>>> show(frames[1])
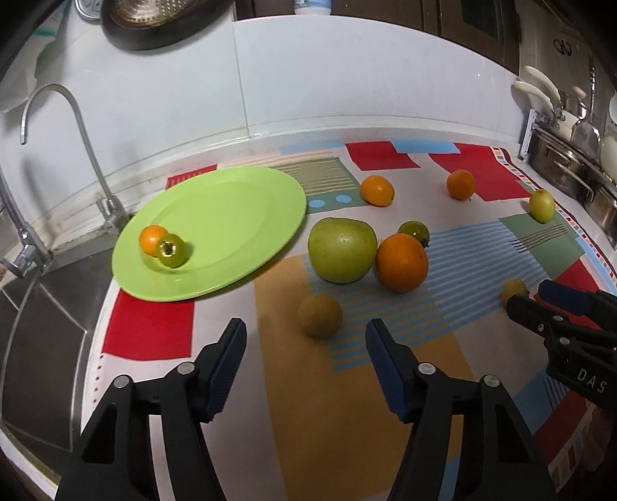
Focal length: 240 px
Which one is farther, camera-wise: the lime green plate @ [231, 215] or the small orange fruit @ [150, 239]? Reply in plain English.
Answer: The more distant is the lime green plate.
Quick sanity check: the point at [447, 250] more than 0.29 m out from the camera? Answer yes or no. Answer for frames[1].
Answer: no
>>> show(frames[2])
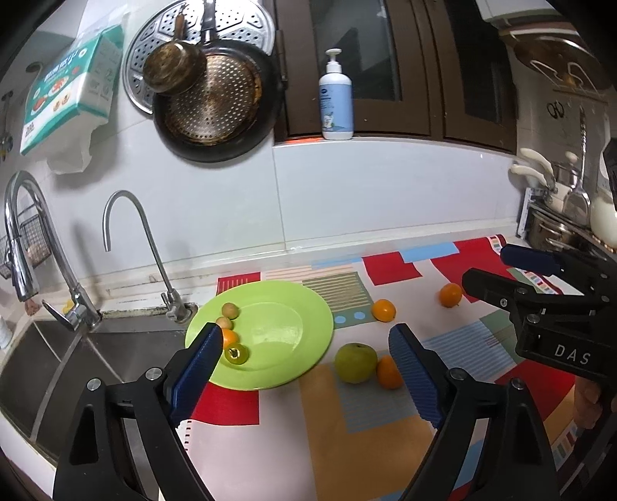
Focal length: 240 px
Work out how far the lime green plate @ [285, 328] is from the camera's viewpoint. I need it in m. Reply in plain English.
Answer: The lime green plate @ [285, 328] sits about 0.340 m away.
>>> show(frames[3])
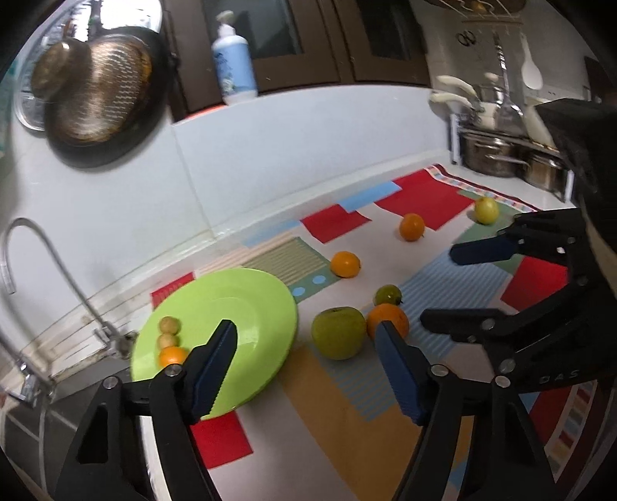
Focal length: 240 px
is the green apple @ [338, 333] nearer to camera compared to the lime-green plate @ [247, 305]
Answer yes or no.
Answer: yes
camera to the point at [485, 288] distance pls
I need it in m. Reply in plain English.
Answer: Looks like 0.223 m.
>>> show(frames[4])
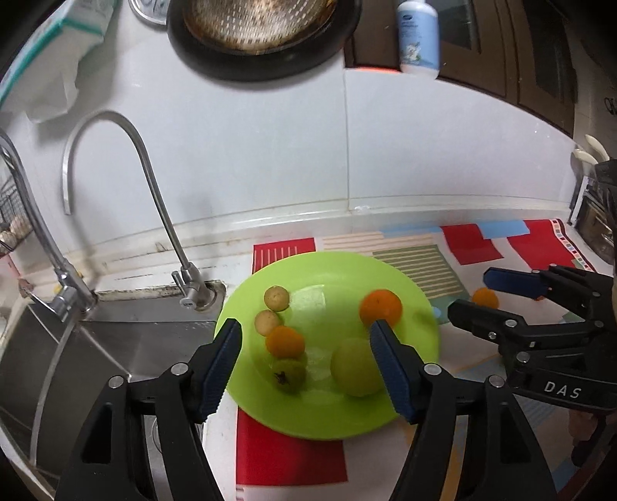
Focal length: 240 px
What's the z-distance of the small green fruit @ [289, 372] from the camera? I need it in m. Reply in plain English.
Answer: Around 0.174 m.
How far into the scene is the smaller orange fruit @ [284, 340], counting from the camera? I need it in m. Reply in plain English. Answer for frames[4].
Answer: Somewhere near 0.196 m.
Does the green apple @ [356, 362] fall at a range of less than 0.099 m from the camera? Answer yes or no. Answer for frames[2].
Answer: no
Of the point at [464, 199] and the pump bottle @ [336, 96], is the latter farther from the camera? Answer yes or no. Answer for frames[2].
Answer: no
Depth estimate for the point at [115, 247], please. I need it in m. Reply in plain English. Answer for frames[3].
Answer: It's roughly 0.297 m from the lens.
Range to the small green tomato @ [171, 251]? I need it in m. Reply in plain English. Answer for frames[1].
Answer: About 0.183 m.
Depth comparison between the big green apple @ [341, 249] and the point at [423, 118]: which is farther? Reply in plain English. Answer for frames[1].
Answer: The point at [423, 118] is the farther one.
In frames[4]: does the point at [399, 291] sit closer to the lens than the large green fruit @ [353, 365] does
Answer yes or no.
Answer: no
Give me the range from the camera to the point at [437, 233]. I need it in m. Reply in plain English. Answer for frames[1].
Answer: 0.210 m.
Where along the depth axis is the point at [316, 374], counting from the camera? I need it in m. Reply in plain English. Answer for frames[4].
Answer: Approximately 0.193 m.
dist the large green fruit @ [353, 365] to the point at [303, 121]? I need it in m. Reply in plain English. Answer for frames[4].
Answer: Looks like 0.272 m.
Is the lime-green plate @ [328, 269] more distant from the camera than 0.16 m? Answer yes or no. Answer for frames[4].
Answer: yes
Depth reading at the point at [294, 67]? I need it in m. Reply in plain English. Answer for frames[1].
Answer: About 0.268 m.
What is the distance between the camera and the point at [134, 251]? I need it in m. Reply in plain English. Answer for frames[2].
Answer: I'd estimate 0.424 m.
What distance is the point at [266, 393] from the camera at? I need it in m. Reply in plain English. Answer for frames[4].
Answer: It's about 0.174 m away.
